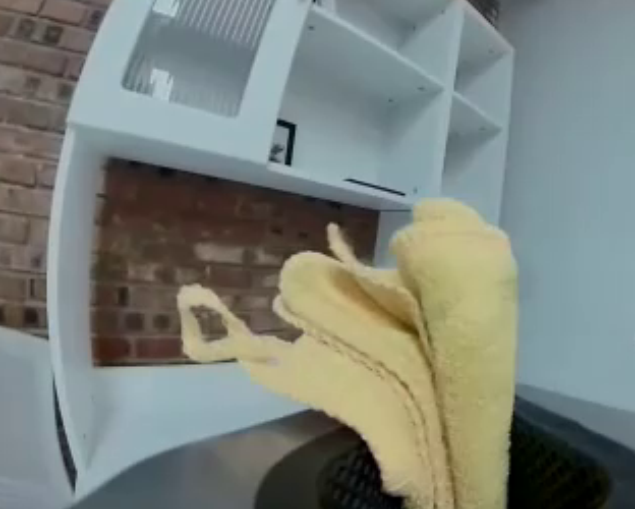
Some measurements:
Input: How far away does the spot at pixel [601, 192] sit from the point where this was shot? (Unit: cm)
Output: 73.7
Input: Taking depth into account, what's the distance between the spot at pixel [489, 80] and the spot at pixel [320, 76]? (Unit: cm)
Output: 59.5
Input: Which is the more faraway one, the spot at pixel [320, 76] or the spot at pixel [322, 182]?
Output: spot at pixel [320, 76]
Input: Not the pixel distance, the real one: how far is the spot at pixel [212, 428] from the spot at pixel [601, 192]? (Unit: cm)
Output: 131.7
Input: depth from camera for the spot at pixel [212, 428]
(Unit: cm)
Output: 61.7
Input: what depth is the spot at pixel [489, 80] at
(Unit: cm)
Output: 84.9
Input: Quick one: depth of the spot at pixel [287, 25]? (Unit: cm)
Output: 47.9
